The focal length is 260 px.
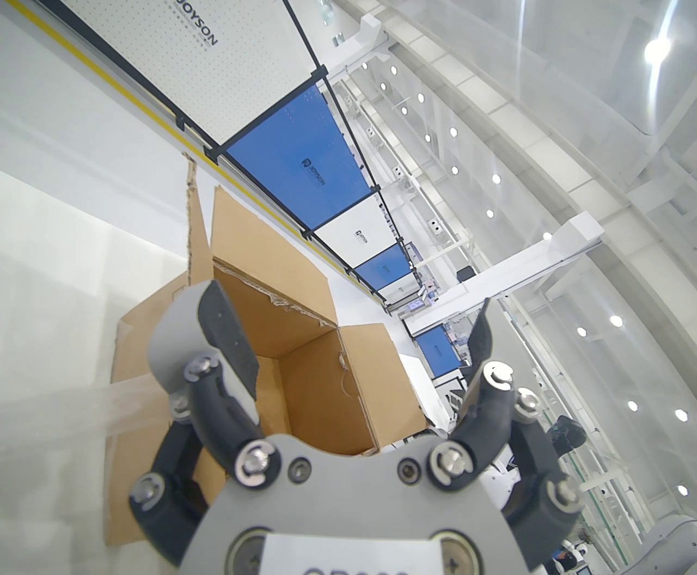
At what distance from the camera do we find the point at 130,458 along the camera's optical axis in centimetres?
22.4

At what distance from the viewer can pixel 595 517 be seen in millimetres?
5365

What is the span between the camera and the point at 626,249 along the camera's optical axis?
163.36 inches

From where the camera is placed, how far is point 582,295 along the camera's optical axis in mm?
5616

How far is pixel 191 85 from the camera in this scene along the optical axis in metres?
1.733

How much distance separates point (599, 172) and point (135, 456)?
22.239 ft

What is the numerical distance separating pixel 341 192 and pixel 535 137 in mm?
4729

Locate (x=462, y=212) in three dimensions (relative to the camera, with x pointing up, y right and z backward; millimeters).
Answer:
(2082, 2972, -7221)

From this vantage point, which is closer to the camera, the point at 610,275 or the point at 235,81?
the point at 235,81

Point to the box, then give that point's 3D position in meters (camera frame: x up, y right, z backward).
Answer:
(304, 380), at (-0.189, -0.104, -0.521)

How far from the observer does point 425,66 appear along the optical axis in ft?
20.881

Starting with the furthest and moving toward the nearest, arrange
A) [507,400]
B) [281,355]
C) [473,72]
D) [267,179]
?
[473,72], [267,179], [281,355], [507,400]

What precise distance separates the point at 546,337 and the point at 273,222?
7.144m

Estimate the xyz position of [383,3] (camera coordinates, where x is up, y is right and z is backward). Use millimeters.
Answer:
(7332, 692, -6206)

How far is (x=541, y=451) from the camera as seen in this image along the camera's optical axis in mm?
73

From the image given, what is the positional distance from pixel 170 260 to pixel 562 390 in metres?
8.277

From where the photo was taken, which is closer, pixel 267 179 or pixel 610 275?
pixel 267 179

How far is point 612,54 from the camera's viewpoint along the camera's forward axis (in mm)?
3165
